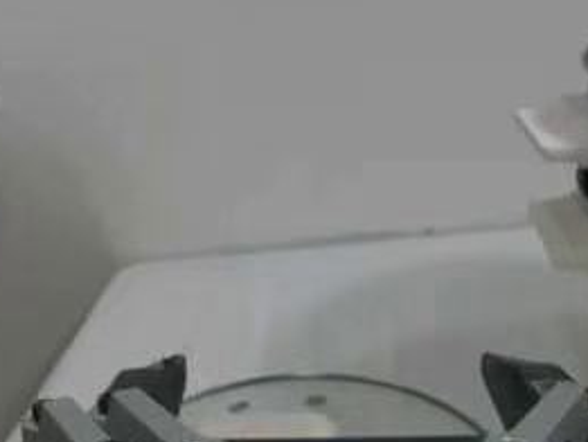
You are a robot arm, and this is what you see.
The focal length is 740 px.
The distance from the camera to the point at (339, 224) exceeds that to the point at (181, 348) by 152 mm.
As the crow flies, the point at (174, 143) to the point at (181, 348) is 224 mm.
distance from the point at (86, 109) to the point at (192, 278) is roughly 197 mm
The point at (174, 143) is at a depth of 739 mm.
Along the camera's viewing axis, the point at (251, 37) is 695 mm out.
Relative to the camera, the point at (494, 165) sits at a depth of 728 mm.
